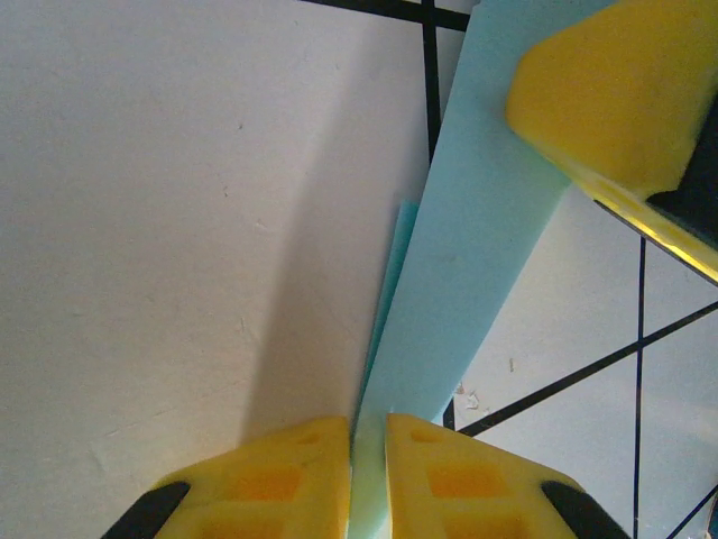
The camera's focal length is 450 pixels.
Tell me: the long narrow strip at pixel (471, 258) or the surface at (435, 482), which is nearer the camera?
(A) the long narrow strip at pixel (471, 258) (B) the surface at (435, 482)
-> B
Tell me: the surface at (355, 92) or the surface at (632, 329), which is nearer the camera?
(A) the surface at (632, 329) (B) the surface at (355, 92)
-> B
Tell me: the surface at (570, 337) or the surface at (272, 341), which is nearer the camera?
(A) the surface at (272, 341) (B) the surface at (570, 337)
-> A
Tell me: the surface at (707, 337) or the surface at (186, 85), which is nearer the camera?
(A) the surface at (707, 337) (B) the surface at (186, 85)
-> B
